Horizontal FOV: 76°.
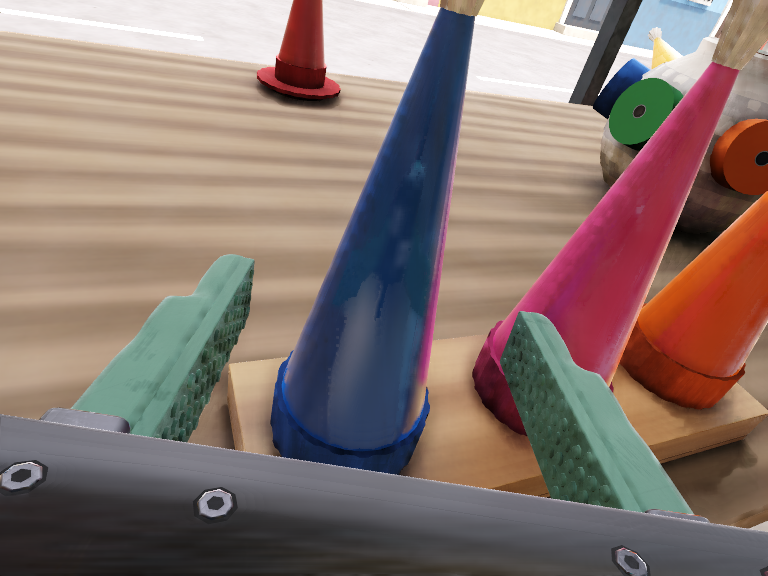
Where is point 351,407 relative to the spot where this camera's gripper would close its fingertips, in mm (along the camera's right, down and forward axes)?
(-10, 30, 3)

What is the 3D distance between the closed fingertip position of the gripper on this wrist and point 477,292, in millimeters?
194

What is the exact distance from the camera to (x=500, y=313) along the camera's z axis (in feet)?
1.06

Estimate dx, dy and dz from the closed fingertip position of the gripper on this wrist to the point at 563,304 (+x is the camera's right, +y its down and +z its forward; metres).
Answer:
(0.069, -0.001, 0.036)

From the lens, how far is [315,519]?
5.6cm

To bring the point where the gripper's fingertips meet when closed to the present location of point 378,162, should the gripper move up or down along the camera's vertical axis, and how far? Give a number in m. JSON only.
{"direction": "up", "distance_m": 0.040}

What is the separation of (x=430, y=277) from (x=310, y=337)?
0.04 meters

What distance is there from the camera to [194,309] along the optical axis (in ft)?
0.36

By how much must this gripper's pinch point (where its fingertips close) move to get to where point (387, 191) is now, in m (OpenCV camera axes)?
(0.001, -0.032, -0.027)

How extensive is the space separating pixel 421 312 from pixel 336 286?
2.6 cm

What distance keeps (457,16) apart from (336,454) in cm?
13.0

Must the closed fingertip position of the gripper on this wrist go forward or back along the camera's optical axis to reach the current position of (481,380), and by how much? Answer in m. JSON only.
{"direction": "forward", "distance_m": 0.072}

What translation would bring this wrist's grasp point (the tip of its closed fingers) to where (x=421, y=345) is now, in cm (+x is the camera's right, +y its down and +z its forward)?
(1.2, 1.0, 0.0)

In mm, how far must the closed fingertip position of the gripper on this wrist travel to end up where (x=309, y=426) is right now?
47

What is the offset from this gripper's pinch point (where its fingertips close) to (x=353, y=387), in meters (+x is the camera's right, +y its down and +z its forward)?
(-0.009, 0.023, 0.000)

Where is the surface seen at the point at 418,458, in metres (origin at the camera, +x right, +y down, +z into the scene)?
(0.014, 0.067, 0.193)

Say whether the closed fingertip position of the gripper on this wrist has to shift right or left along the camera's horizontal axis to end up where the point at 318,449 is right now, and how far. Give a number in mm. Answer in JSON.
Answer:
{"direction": "left", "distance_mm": 22}

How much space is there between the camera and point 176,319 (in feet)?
0.35

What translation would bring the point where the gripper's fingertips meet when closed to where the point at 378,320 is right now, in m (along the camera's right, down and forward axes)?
(-0.002, 0.002, -0.012)

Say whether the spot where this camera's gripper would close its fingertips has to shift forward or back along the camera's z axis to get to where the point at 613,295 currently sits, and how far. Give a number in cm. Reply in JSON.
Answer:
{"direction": "forward", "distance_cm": 2.7}
